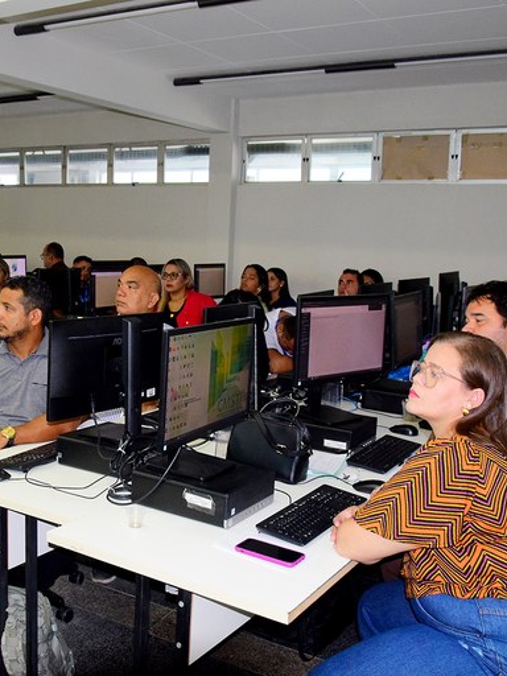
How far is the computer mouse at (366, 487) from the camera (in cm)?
247.5
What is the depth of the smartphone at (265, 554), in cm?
192.3
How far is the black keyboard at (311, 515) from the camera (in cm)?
215.4
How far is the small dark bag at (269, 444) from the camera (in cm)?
250.6
